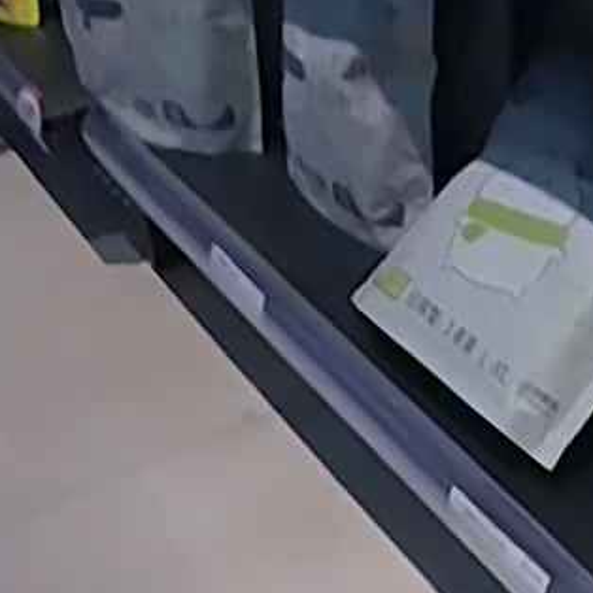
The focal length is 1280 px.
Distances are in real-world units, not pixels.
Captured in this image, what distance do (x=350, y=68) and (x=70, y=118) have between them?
0.422 meters

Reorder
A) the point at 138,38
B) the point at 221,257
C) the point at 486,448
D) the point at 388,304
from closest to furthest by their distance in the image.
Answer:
the point at 486,448 → the point at 388,304 → the point at 221,257 → the point at 138,38

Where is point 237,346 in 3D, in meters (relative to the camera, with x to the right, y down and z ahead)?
(-0.050, 0.043, 1.086)

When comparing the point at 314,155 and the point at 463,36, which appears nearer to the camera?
the point at 463,36

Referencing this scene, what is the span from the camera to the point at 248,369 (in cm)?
107.0

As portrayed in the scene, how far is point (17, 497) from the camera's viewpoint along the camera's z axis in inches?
35.56

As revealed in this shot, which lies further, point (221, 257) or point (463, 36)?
point (221, 257)

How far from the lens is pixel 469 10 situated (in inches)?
33.07

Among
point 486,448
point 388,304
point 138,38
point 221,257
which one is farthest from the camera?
point 138,38

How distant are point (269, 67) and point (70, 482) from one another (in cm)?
35.5

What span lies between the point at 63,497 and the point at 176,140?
0.326 metres

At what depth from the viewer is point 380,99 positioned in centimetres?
87.9

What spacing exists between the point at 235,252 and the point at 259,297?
39 millimetres

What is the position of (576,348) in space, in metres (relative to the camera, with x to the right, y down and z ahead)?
(0.151, 0.028, 0.685)

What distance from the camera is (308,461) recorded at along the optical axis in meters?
1.022

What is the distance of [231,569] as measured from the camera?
0.971 metres

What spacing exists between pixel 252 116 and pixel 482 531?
525 mm

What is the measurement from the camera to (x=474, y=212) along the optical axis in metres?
0.763

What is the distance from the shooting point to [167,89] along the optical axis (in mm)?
1079

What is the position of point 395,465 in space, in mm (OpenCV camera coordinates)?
(61, 104, 779)

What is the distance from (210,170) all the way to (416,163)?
0.251m

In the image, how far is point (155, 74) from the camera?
1076mm
